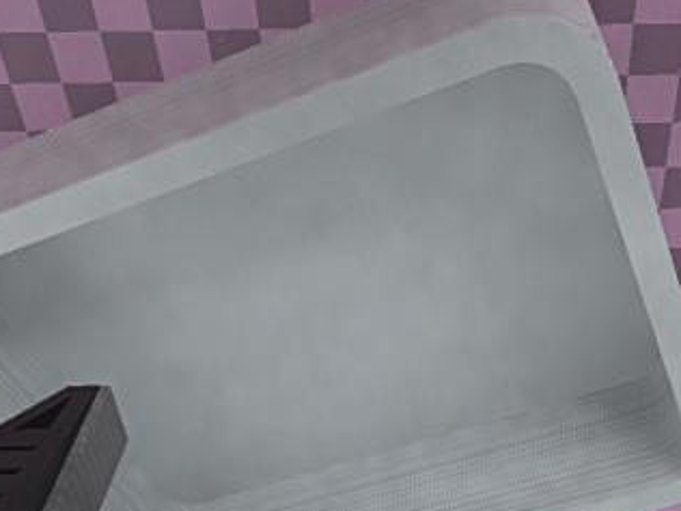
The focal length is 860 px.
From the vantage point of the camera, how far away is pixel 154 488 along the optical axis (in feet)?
0.76

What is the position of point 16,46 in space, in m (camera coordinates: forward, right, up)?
(0.170, -0.059, 0.038)

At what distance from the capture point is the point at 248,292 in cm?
19.2

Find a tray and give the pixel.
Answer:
(315, 300)

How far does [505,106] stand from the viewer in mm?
161

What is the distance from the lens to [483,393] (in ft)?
0.66

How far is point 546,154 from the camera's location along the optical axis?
165mm

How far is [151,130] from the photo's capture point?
148 millimetres

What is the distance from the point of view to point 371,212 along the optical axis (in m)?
0.18

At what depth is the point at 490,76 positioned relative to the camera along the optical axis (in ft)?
0.52
